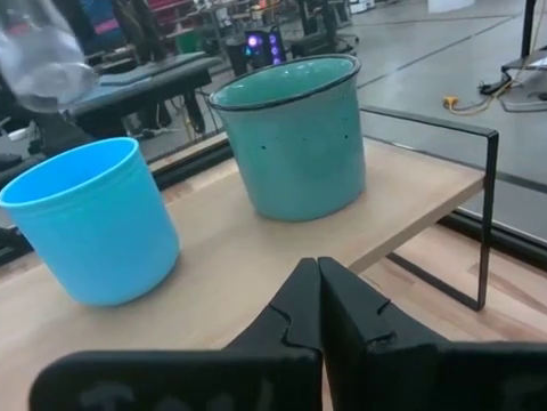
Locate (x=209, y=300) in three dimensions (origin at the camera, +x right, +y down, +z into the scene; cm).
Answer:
(-4.0, 6.0, 23.3)

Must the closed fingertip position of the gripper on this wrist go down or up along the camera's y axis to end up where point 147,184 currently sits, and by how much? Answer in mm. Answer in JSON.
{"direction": "up", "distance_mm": 33}

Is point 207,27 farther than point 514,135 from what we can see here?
Yes

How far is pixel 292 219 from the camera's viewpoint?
280 millimetres

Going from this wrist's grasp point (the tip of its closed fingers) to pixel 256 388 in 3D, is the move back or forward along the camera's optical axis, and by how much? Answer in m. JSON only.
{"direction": "back", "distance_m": 0.073}

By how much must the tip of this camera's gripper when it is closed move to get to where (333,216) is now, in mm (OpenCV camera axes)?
(33, -11, 166)

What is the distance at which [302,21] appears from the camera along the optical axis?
4.407 metres

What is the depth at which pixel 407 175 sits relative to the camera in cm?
29.6

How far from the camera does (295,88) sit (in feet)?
1.028

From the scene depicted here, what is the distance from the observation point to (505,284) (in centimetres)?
35.3

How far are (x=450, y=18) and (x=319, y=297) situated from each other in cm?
566.2

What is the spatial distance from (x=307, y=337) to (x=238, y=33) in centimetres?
500.9

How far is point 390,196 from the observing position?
277mm

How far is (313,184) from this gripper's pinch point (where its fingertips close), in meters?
0.156

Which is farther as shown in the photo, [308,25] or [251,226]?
[308,25]

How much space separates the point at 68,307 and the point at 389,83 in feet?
11.789

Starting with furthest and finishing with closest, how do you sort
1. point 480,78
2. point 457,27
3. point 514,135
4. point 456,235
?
point 457,27
point 480,78
point 514,135
point 456,235

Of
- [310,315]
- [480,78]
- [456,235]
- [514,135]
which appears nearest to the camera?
[310,315]

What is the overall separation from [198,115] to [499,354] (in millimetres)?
1556

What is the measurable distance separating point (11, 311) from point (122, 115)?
34.44 inches

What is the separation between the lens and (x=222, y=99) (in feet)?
0.919

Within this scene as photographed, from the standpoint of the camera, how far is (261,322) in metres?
0.067

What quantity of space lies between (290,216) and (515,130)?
2.519 metres

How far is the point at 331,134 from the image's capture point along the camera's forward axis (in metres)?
0.244

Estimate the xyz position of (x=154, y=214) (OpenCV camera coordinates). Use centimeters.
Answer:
(-7.8, 0.6, 24.3)

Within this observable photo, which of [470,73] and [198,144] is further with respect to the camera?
[470,73]

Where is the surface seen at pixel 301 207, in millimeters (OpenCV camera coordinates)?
(21, 1, 272)
